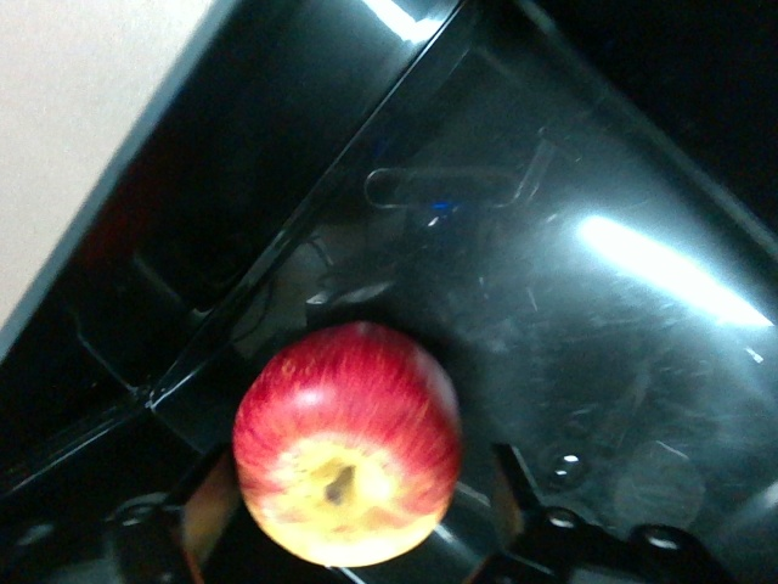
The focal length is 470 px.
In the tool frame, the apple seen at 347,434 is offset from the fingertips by 1 millimeter left, 32 millimeters up and 44 millimeters back.
